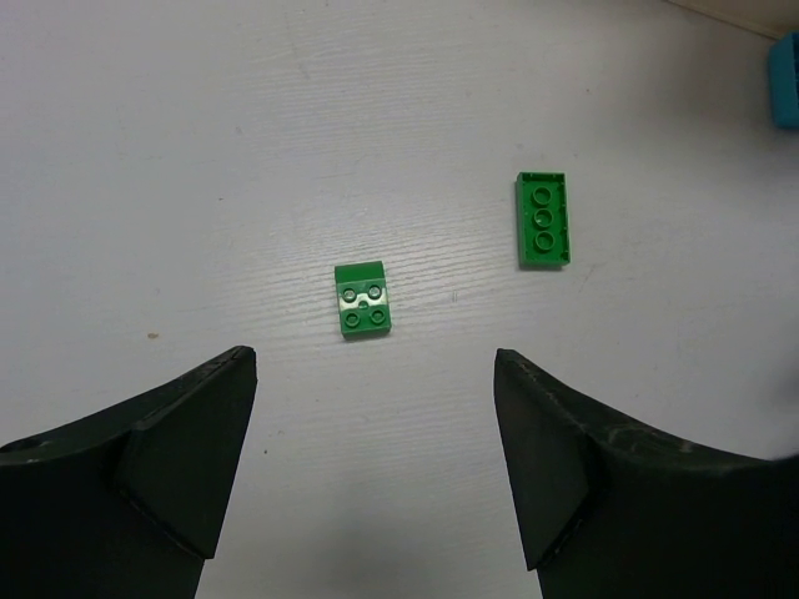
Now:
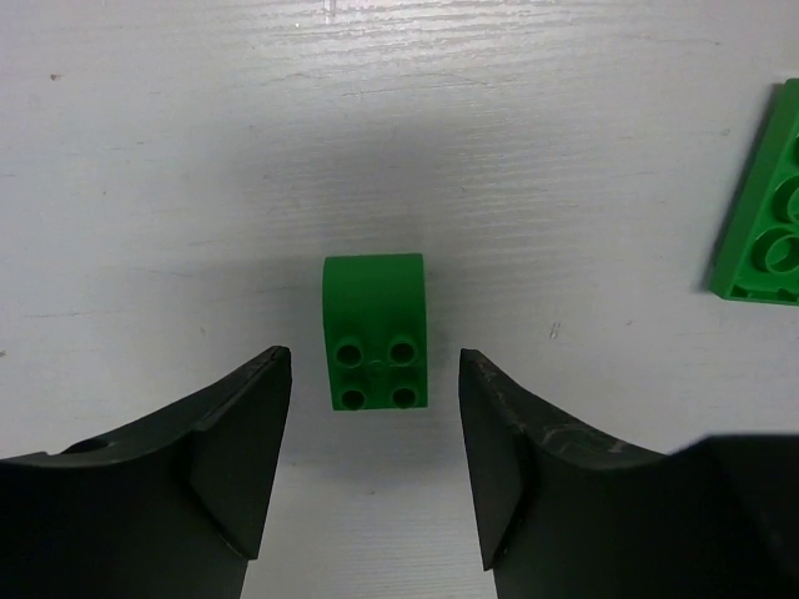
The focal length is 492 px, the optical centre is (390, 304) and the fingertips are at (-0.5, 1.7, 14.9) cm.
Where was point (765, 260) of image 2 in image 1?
[539, 244]
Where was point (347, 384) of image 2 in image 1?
[348, 311]
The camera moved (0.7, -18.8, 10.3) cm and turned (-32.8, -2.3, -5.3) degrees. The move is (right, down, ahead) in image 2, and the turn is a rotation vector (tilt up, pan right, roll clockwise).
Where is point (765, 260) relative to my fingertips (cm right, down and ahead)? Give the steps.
Match in image 1: (539, 244)
Lens distortion: small
Corrected for the turn = (539, 244) rotated by (32.8, 2.3, 5.3) degrees = (629, -86)
Shift in y = -86 - 260 = -346 px
Pixels from centre = -86 - 304 = -390 px
Depth = (focal length * move down - pixels from centre * move ahead) / shift = (492 * (-18.8) - (-390) * 10.3) / (-346) = (-9249.6 - (-4017)) / (-346) = -5232.6 / (-346) = 15.1 cm
Right of the camera ≈ 11.7 cm
Down from the camera ≈ -1.4 cm
From the fingertips = (right, down, depth) - fingertips = (11.7, -1.4, 15.1) - (-0.5, 1.7, 14.9) = (12.2, -3.1, 0.2) cm
Between the fingers? no
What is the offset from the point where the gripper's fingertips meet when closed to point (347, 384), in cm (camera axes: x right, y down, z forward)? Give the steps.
Match in image 1: (348, 311)
Lens distortion: small
Corrected for the turn = (348, 311) rotated by (32.8, 2.3, 5.3) degrees = (377, -6)
Shift in y = -6 - 384 = -390 px
Pixels from centre = -6 - 304 = -310 px
Depth = (focal length * move down - pixels from centre * move ahead) / shift = (492 * (-18.8) - (-310) * 10.3) / (-390) = (-9249.6 - (-3193)) / (-390) = -6056.6 / (-390) = 15.5 cm
Right of the camera = (x - centre x) * depth / focal length = (347 - 390) * 15.5 / 492 = -1.4 cm
Down from the camera = (y - centre y) * depth / focal length = (384 - 304) * 15.5 / 492 = 2.5 cm
From the fingertips = (right, down, depth) - fingertips = (-1.4, 2.5, 15.5) - (-0.5, 1.7, 14.9) = (-0.9, 0.8, 0.6) cm
Between the fingers? yes
